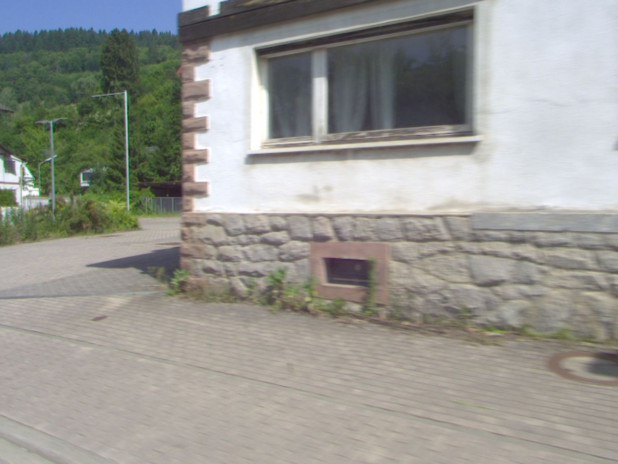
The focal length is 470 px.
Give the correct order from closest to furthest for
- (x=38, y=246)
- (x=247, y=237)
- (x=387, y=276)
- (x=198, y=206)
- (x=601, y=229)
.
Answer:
(x=601, y=229), (x=387, y=276), (x=247, y=237), (x=198, y=206), (x=38, y=246)

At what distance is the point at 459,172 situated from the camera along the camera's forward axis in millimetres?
5056

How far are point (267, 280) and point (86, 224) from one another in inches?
716

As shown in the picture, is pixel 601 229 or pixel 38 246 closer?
pixel 601 229

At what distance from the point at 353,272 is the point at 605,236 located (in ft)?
9.45

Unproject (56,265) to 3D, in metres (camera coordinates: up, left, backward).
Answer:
(-0.77, 6.05, -11.88)

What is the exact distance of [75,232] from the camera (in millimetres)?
21830

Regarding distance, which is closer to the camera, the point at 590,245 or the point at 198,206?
the point at 590,245

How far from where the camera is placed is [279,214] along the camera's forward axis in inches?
246

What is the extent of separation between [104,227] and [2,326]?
1767cm

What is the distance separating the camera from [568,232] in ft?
14.5

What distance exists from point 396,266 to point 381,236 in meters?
0.37

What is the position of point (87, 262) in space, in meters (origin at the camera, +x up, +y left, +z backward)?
(-0.71, 5.37, -11.99)

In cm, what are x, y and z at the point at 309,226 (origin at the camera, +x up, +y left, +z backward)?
(7, -1, -601)

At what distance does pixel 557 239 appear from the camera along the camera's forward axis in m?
4.48

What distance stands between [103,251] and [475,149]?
39.1ft

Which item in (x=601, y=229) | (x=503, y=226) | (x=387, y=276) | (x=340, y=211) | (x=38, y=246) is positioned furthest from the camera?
(x=38, y=246)

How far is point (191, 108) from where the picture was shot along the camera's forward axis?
7021 millimetres

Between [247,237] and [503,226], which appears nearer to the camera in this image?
[503,226]

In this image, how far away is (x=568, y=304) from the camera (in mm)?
4461

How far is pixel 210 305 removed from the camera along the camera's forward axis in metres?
6.54

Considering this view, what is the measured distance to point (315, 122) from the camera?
6.12 m

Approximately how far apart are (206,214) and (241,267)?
0.93 metres
